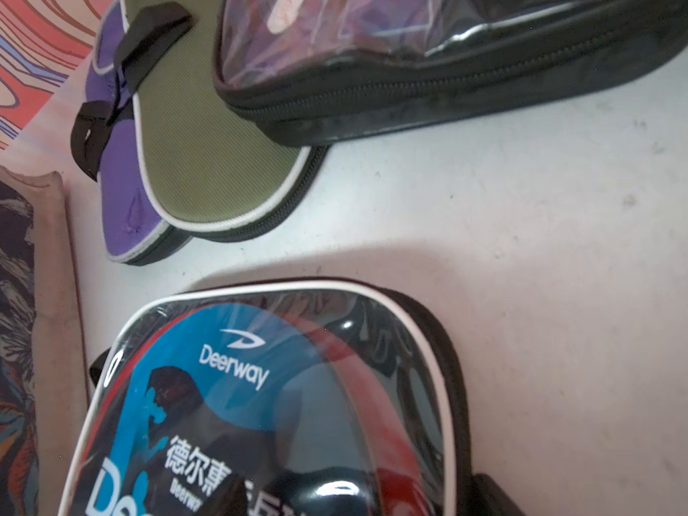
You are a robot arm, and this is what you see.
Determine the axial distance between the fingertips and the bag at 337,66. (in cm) Roughly 6.4 centimetres ahead of the tips.
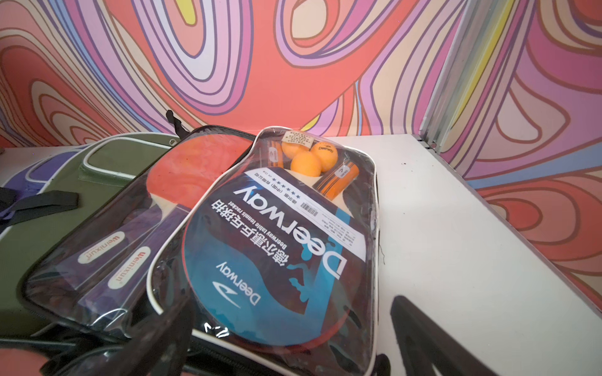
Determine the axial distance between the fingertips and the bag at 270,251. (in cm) Roughly 6.9 centimetres ahead of the tips.
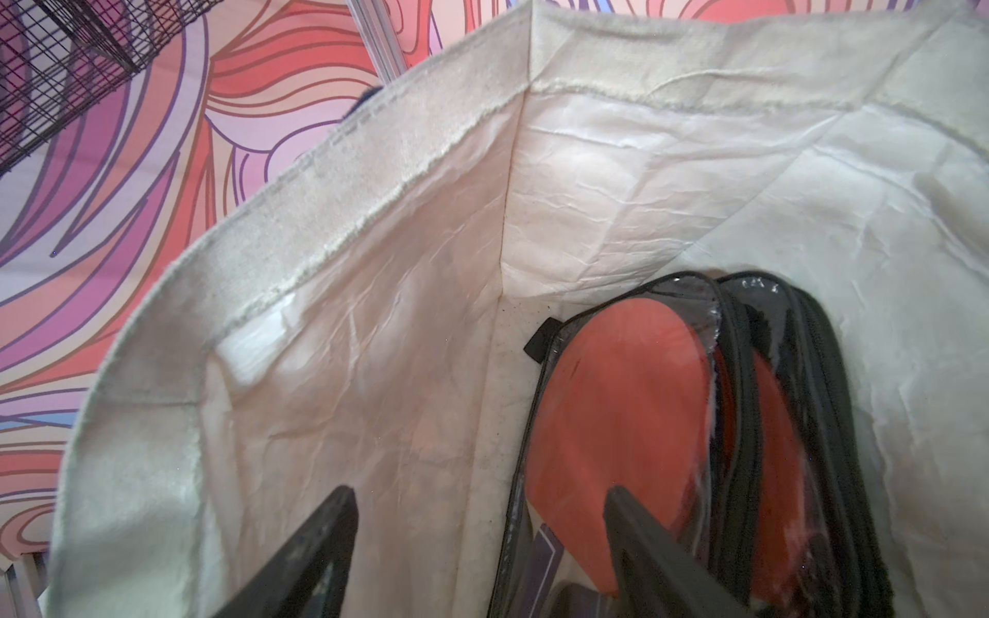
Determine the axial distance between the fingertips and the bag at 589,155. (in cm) Roughly 10.3 centimetres ahead of the tips.
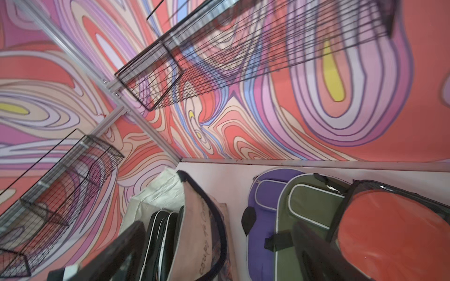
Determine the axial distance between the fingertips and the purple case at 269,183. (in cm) Roughly 30.8 centimetres ahead of the tips.
